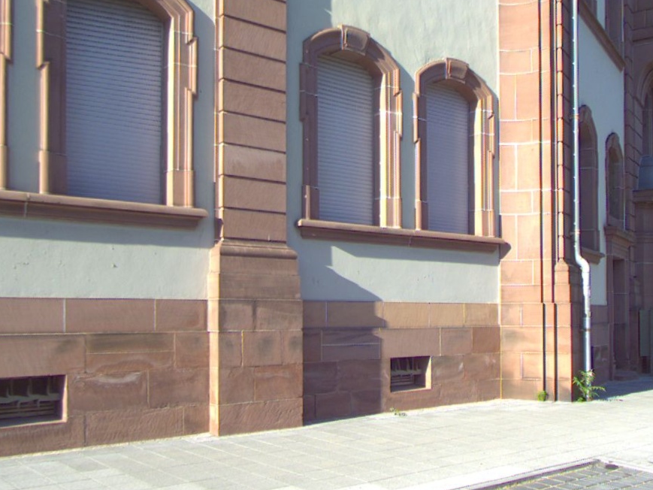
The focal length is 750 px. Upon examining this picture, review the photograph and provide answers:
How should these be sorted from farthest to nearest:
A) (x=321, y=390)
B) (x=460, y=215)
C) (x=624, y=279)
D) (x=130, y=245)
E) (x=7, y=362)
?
1. (x=624, y=279)
2. (x=460, y=215)
3. (x=321, y=390)
4. (x=130, y=245)
5. (x=7, y=362)

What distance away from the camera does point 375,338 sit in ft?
32.7

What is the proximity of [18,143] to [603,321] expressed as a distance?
1105 cm

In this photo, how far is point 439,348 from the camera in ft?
35.2

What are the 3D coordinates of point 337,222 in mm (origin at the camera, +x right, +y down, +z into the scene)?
(133, -274, 9573)

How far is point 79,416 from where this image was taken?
292 inches

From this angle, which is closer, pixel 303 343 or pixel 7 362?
pixel 7 362

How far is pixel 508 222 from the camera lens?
11843mm

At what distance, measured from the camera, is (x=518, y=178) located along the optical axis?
469 inches

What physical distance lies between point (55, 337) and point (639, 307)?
13388 millimetres

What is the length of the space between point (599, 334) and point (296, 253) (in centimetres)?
745

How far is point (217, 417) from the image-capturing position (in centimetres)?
824

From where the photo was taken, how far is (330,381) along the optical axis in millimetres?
9447

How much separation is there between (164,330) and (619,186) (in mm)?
12029

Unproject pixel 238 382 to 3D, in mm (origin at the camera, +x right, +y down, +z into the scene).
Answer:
(-994, 1509, 8367)

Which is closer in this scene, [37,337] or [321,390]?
[37,337]

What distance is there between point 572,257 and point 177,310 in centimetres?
667

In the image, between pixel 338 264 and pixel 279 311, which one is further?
pixel 338 264

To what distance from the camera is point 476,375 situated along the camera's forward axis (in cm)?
1121

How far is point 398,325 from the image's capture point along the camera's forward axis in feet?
33.8

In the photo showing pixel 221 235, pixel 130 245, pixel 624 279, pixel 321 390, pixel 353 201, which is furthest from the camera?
pixel 624 279

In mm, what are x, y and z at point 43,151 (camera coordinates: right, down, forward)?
(-2810, -886, 7434)

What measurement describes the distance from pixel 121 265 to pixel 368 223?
3.47 m
